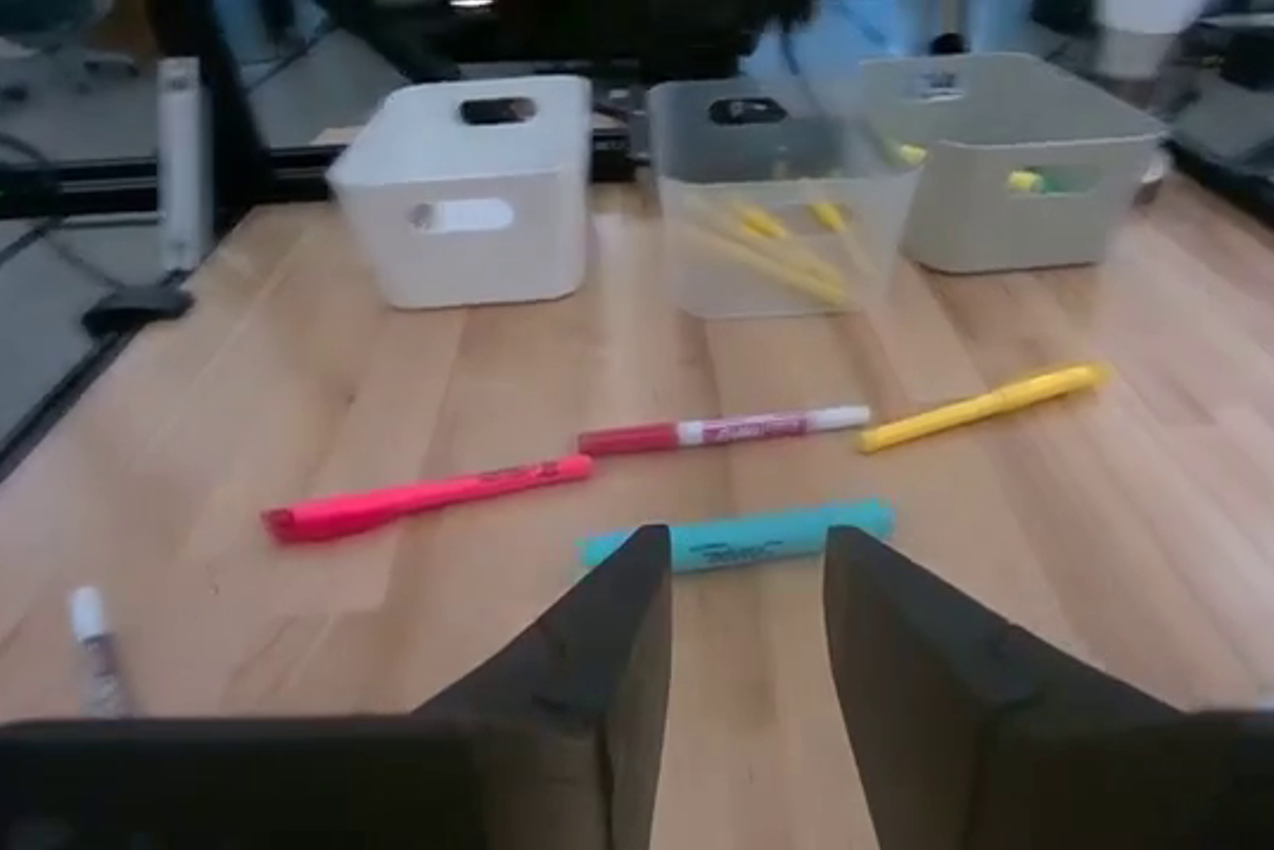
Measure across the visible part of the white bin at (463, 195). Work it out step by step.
True span ≈ 12.9 cm
Edge pixels: (341, 201), (585, 185)
Apparent span = √((585 − 341)² + (201 − 185)²) = 245 px
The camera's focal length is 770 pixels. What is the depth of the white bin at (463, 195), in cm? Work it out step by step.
Depth = focal length × true span ÷ apparent span = 770 × 12.9 ÷ 245 = 40.5 cm
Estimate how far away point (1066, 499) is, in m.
0.318
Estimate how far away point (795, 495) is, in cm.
32.6
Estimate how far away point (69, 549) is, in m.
0.315
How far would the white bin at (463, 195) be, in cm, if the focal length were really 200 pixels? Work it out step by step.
Depth = focal length × true span ÷ apparent span = 200 × 12.9 ÷ 245 = 10.5 cm
